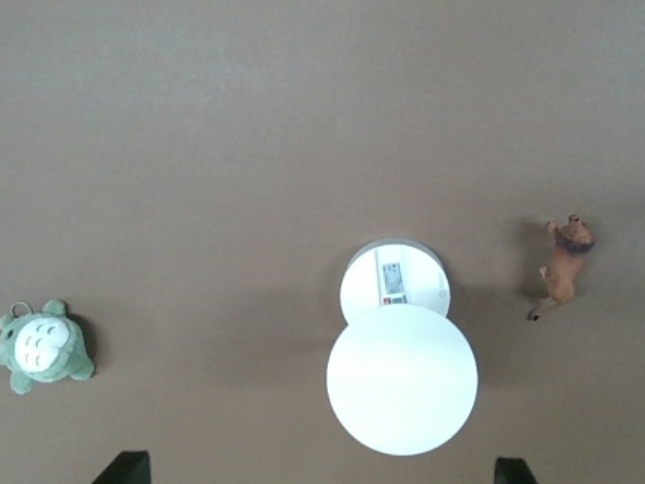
Distance between the white round-topped stand near (400,356) and the surface at (532,459) please
(Unit: centimeters)

34.2

So which is further, the grey-green plush near (44,346) or the white round-topped stand near (400,356)?

grey-green plush

Range to the small reddish-brown lion statue near (566,260)? (Unit: centimeters)

57.0

How far is the surface at (453,460) from where the picture was taken? (Unit: centimeters)

68.5

Find the depth of the surface at (104,275). (Unit: centimeters)

68.6

camera to the surface at (456,319) distance pls
(Unit: centimeters)

65.0

In three-dimensional space, how far apart are the small reddish-brown lion statue near (566,260) and the grey-green plush near (44,346)? (Unit: centimeters)

55.7

Estimate how far from the lens the surface at (170,403) is. (Unit: centimeters)

71.1

